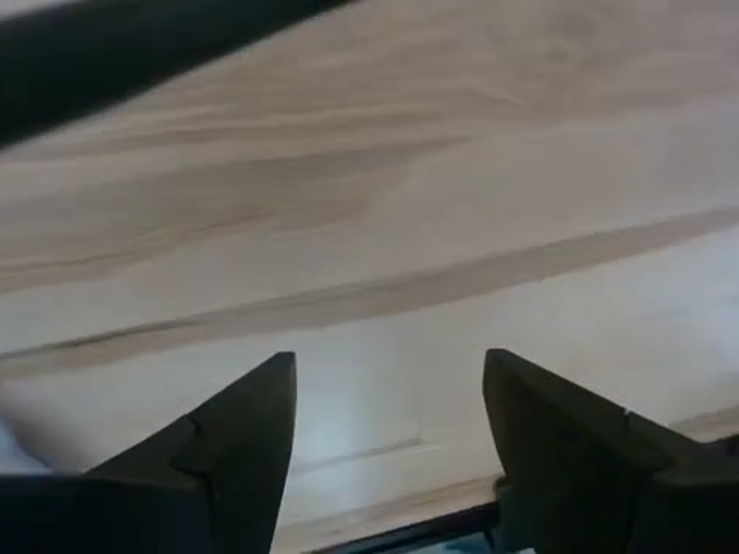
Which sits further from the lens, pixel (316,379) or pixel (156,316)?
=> Pixel (316,379).
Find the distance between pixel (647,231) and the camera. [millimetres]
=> Approximately 205mm.
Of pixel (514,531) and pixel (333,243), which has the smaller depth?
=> Pixel (333,243).
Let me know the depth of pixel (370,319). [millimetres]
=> Approximately 189mm.
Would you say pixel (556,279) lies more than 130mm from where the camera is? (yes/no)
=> Yes.
